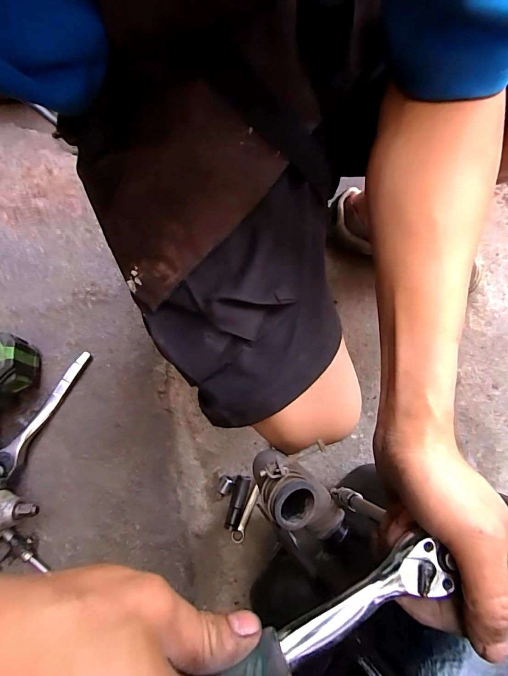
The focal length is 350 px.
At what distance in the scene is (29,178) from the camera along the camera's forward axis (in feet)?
2.186

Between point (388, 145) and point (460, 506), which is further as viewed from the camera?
point (388, 145)

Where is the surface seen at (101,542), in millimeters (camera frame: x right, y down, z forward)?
(-226, 304, 526)

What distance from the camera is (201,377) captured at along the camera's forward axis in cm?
30.5

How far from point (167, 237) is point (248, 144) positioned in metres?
0.109

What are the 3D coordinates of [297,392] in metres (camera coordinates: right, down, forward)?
(0.036, 0.045, 0.296)

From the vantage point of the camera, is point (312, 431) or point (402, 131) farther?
point (312, 431)

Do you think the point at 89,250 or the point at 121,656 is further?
the point at 89,250

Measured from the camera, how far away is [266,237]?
307 mm

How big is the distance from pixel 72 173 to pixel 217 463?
60.5 cm

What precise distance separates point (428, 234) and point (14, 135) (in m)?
0.834

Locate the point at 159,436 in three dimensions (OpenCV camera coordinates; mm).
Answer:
(-152, 160, 572)

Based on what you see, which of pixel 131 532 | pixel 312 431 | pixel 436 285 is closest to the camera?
pixel 436 285

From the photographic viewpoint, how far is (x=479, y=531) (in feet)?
0.552

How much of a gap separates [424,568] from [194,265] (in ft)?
0.838

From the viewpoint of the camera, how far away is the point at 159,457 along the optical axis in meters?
0.564

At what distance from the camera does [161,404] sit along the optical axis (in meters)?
0.584

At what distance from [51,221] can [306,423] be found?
0.595 meters

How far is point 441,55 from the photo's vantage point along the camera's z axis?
196 millimetres

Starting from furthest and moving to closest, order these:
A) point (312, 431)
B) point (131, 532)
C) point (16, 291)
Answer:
point (16, 291)
point (131, 532)
point (312, 431)

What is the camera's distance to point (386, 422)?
0.230 m

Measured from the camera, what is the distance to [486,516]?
17.3 cm

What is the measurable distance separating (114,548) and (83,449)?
0.151 m
